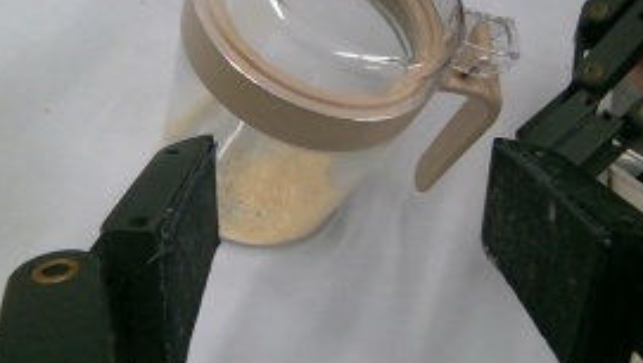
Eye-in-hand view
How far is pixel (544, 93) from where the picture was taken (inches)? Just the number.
12.6
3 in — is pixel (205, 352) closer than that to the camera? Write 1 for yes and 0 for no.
0
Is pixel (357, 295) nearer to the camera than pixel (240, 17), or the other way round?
pixel (240, 17)
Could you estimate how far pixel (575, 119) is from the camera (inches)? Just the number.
6.4
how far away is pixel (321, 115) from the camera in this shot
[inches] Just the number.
5.6
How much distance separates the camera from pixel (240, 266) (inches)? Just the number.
7.9
